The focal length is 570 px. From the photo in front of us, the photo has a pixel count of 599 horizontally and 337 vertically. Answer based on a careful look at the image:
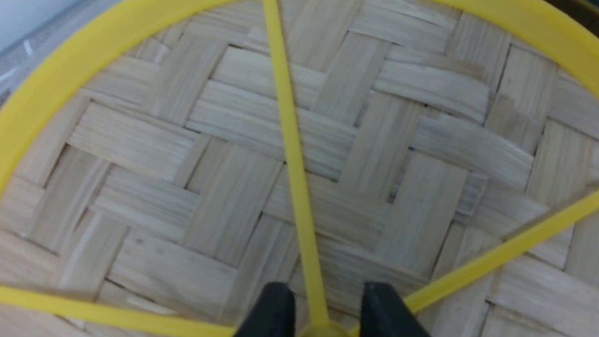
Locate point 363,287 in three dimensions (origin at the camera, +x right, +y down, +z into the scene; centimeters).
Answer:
(1.3, 2.5, 11.6)

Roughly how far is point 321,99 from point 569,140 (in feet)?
0.201

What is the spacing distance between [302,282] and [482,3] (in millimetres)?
85

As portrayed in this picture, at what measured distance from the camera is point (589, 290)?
0.417 ft

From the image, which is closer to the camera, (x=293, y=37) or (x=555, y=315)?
(x=555, y=315)

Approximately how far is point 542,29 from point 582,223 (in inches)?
2.01

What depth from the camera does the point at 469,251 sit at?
130mm

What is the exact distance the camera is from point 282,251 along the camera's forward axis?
0.131m

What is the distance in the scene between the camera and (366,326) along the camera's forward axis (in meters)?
0.102

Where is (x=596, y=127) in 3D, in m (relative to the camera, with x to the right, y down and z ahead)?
(0.074, -0.010, 0.140)

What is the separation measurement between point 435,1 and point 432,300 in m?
0.077

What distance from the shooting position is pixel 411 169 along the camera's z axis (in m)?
0.135

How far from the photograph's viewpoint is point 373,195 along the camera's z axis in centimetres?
13.4

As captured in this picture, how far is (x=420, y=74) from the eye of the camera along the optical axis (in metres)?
0.142

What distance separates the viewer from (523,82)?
0.466ft

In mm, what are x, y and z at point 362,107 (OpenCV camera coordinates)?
(16, -15, 141)

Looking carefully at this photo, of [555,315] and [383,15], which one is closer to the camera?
[555,315]

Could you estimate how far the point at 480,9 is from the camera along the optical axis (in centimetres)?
14.7

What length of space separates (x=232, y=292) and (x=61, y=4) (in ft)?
0.616

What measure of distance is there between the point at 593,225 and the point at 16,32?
0.245 metres
